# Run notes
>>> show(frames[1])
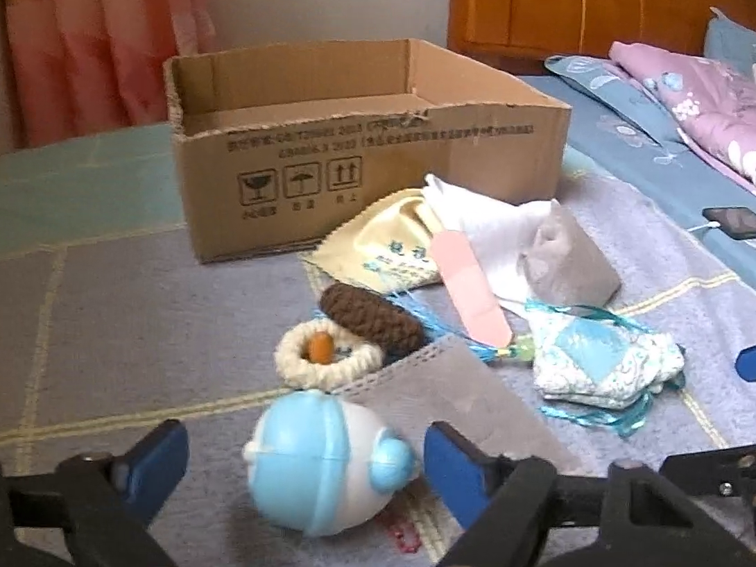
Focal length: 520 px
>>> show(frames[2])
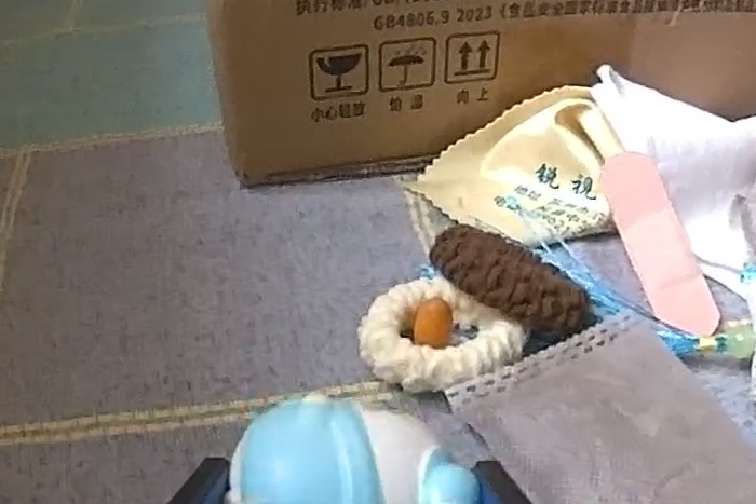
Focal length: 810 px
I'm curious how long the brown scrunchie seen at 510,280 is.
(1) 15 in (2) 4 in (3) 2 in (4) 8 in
(3)

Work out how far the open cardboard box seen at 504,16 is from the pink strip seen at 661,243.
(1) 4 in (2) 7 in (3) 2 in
(1)

